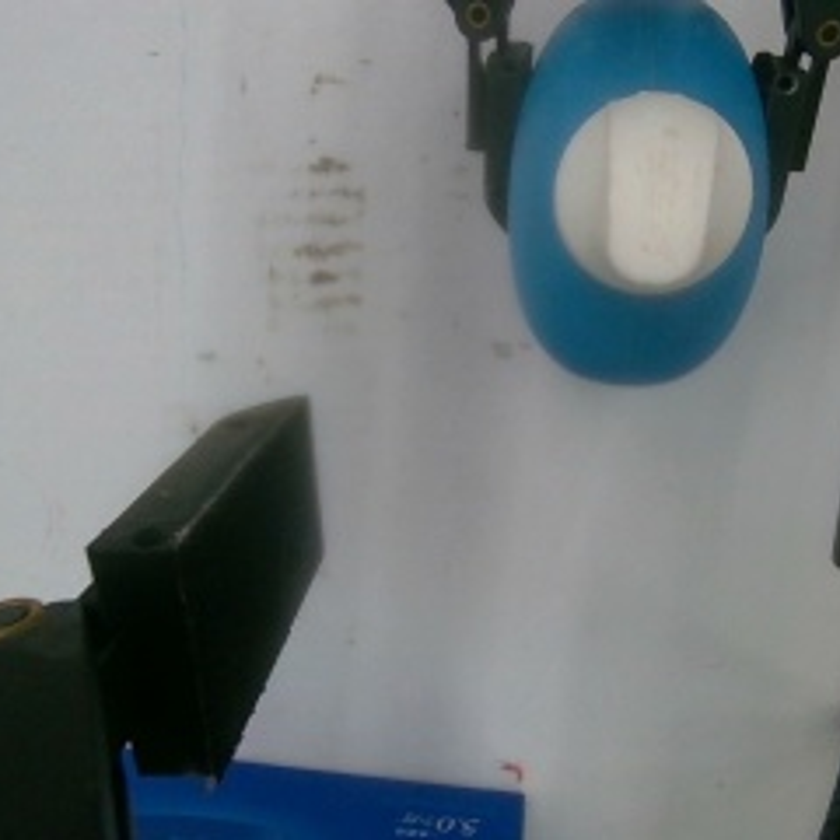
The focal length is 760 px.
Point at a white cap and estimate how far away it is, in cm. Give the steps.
Location: (656, 166)
Endpoints: (582, 264), (723, 123)
Apparent size = √((723 − 582)² + (264 − 123)²) = 199 px
Physical size ≈ 3.1 cm
Distance = focal length × physical size / apparent size = 760 × 3.1 / 199 = 11.8 cm
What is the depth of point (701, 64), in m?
0.142
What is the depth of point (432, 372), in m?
0.318
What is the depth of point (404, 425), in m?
0.321
